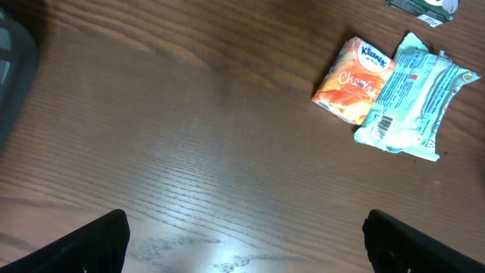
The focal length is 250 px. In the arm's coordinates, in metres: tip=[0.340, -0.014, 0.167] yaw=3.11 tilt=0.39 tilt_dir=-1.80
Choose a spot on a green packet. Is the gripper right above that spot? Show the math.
Green packet: at (398, 130)
Where the gripper would land: (229, 156)
Offset right in the image ~ 0.169 m
Offset up in the image ~ 0.032 m
Image right, in the arm's axes = (cos(yaw), sin(yaw)) = (cos(3.11), sin(3.11)) = (-1.000, 0.032)
Image up, in the arm's axes = (-sin(yaw), cos(yaw)) = (-0.032, -1.000)
Move = offset right * image right + offset up * image up = 0.169 * (-1.000, 0.032) + 0.032 * (-0.032, -1.000) = (-0.170, -0.027) m
New position = tip + move = (0.340, -0.014) + (-0.170, -0.027) = (0.170, -0.041) m
Distance to move = sqrt((-0.170)**2 + (-0.027)**2) = 0.172 m
Lined up (within 0.02 m)? 0.172 >= 0.02, so no
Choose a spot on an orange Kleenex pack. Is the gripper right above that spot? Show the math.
Orange Kleenex pack: at (361, 71)
Where the gripper would land: (229, 156)
Offset right in the image ~ 0.126 m
Offset up in the image ~ 0.089 m
Image right, in the arm's axes = (cos(yaw), sin(yaw)) = (cos(3.11), sin(3.11)) = (-1.000, 0.032)
Image up, in the arm's axes = (-sin(yaw), cos(yaw)) = (-0.032, -1.000)
Move = offset right * image right + offset up * image up = 0.126 * (-1.000, 0.032) + 0.089 * (-0.032, -1.000) = (-0.129, -0.085) m
New position = tip + move = (0.340, -0.014) + (-0.129, -0.085) = (0.211, -0.099) m
Distance to move = sqrt((-0.129)**2 + (-0.085)**2) = 0.154 m
Lined up (within 0.02 m)? 0.154 >= 0.02, so no
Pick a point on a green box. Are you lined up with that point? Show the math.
Green box: at (435, 11)
Where the gripper would land: (229, 156)
Offset right in the image ~ 0.206 m
Offset up in the image ~ 0.154 m
Image right, in the arm's axes = (cos(yaw), sin(yaw)) = (cos(3.11), sin(3.11)) = (-1.000, 0.032)
Image up, in the arm's axes = (-sin(yaw), cos(yaw)) = (-0.032, -1.000)
Move = offset right * image right + offset up * image up = 0.206 * (-1.000, 0.032) + 0.154 * (-0.032, -1.000) = (-0.211, -0.147) m
New position = tip + move = (0.340, -0.014) + (-0.211, -0.147) = (0.129, -0.161) m
Distance to move = sqrt((-0.211)**2 + (-0.147)**2) = 0.257 m
Lined up (within 0.02 m)? 0.257 >= 0.02, so no
